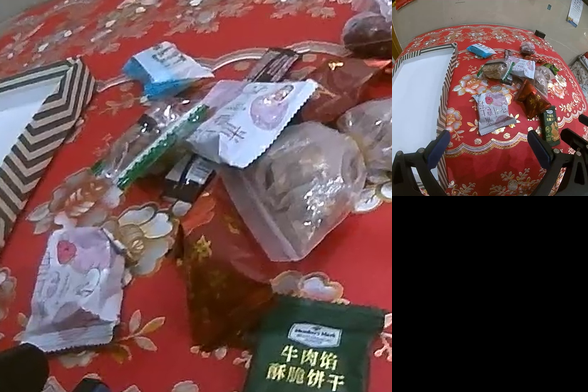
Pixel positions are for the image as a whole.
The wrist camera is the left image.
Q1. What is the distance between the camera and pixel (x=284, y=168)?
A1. roughly 19.6 centimeters

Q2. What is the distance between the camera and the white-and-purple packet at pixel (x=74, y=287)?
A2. roughly 21.2 centimeters

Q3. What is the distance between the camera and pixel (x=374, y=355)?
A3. roughly 15.9 centimeters

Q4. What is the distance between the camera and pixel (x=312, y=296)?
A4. roughly 18.6 centimeters

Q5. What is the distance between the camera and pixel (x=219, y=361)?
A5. roughly 18.2 centimeters

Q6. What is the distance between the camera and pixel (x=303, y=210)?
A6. roughly 18.2 centimeters

